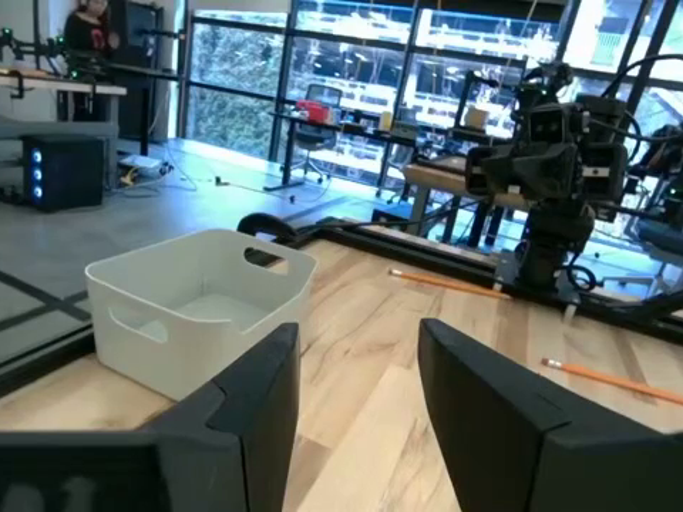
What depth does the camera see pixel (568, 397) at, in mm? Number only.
69
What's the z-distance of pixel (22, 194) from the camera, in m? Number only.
3.028
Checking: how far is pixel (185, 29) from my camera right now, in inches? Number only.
172.2
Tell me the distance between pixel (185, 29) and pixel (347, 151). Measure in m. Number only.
1.968
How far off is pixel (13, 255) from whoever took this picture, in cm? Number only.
233.1
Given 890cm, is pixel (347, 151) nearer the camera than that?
yes
